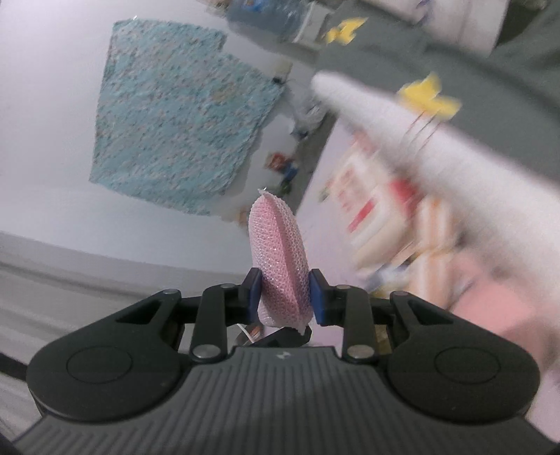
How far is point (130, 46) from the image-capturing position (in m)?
1.21

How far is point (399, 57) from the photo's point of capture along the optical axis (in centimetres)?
16.1

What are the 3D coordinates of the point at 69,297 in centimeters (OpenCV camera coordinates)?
(-166.8, 62.8, 142.8)

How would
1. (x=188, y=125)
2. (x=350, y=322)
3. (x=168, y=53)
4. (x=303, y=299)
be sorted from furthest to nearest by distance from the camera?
1. (x=188, y=125)
2. (x=168, y=53)
3. (x=303, y=299)
4. (x=350, y=322)

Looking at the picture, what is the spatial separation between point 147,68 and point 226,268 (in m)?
1.49

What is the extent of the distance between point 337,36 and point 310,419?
34.0 cm

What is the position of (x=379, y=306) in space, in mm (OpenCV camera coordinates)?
(34, 32, 85)

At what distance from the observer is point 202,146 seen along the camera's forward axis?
1722mm

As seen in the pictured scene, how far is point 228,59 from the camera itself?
4.527 feet

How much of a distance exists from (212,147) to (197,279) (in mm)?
944

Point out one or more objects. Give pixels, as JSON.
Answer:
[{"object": "pink mesh sponge", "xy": [280, 266]}]

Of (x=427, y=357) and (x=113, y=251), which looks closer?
(x=427, y=357)

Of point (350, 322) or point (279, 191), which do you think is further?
point (279, 191)

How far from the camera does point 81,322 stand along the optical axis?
1.38 m

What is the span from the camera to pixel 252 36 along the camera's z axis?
4.156 ft

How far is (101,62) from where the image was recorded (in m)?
1.22

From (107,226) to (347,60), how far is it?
6.742ft

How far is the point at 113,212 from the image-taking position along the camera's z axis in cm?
176.5
